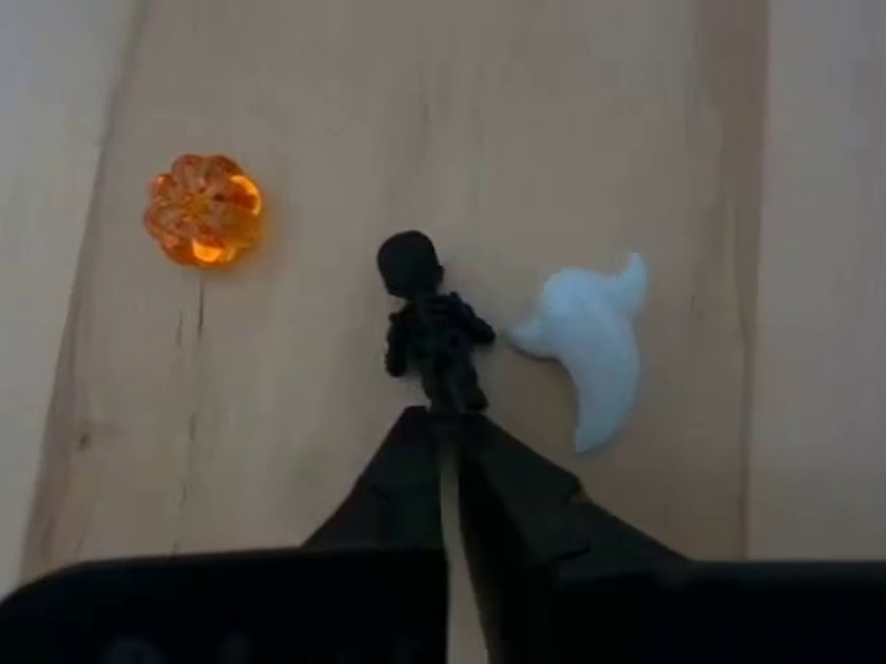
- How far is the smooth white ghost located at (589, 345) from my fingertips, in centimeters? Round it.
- 3cm
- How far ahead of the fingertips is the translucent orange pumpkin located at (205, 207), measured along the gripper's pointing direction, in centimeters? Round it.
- 2cm
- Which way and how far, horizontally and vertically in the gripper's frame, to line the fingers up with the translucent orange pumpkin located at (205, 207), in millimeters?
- left: 52mm and up: 39mm
